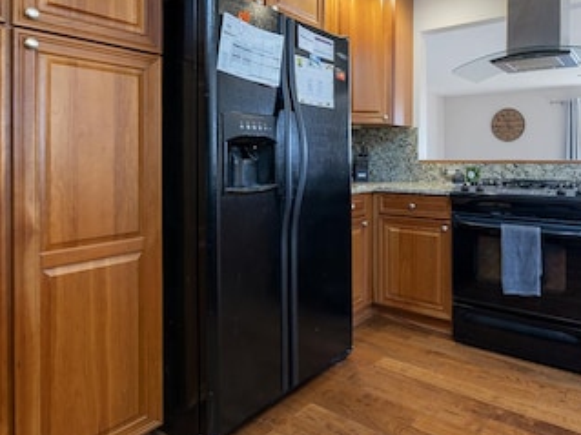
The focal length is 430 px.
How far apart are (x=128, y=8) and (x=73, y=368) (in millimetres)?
1158

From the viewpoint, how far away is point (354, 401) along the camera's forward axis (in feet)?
6.39

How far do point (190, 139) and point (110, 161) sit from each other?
250 mm

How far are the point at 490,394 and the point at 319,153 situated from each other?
1307 mm

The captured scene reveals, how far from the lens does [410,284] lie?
2.60m

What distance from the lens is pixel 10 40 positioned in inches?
50.5

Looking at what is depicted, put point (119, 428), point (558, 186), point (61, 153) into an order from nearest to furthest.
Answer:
1. point (61, 153)
2. point (119, 428)
3. point (558, 186)

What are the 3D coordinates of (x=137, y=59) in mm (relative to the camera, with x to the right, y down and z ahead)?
(-504, -559, 1529)

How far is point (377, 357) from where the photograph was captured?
231 centimetres

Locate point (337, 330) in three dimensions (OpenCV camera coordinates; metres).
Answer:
(0.26, 0.53, 2.16)

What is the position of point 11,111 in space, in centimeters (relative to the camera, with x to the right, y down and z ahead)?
(-74, -31, 131)

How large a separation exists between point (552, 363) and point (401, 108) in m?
1.77

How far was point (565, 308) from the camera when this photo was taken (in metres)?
1.95

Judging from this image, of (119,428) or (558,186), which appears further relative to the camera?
(558,186)

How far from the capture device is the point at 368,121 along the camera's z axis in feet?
9.01

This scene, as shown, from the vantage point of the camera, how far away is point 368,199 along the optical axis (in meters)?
2.64

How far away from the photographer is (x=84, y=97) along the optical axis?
4.71ft

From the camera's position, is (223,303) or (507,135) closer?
(223,303)

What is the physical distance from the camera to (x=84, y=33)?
1.40 meters

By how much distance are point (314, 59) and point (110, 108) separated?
2.68 feet

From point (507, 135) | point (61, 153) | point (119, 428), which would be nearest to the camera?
point (61, 153)

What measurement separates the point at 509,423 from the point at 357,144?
2.20m
